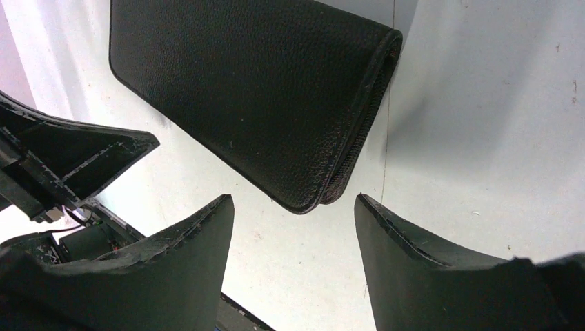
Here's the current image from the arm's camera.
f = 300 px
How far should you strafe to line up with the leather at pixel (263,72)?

17 millimeters to the left

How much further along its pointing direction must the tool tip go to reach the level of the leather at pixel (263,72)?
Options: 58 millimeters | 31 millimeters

58 millimeters

